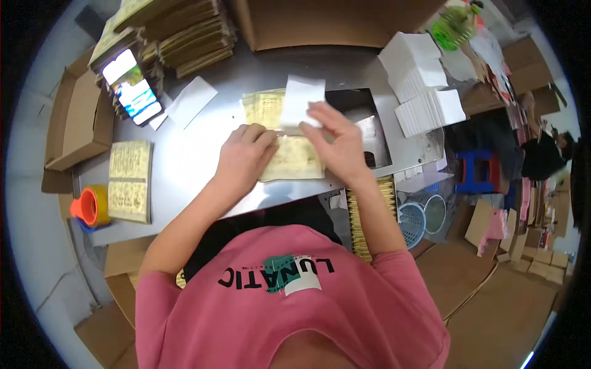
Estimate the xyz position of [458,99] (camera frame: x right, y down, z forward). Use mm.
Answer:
(336, -178, 252)

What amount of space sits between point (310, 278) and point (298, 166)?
181mm

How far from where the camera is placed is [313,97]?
11.98 inches

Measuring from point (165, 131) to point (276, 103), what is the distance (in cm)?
22.6

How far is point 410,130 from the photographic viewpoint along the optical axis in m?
0.337

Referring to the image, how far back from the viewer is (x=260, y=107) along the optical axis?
0.311 metres

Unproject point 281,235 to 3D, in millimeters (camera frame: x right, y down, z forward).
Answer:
(-30, 98, 365)

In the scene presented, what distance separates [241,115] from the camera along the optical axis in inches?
12.54

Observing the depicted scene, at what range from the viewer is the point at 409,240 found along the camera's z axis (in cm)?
94.8

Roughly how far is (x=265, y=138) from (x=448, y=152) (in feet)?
5.118

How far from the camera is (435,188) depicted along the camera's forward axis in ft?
3.254

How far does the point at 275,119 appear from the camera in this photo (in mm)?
311

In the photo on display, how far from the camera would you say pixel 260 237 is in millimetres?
356

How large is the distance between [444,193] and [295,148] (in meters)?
1.529

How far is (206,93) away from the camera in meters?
0.306

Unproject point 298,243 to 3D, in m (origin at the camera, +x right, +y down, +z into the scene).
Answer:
(0.004, 0.106, 0.336)
